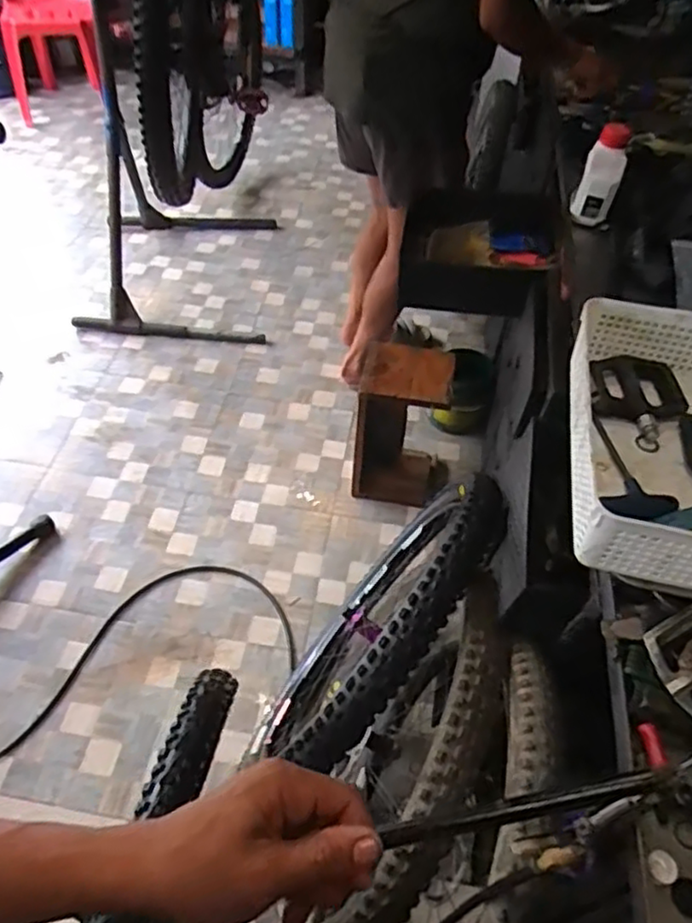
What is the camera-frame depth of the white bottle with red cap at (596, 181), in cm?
113.3
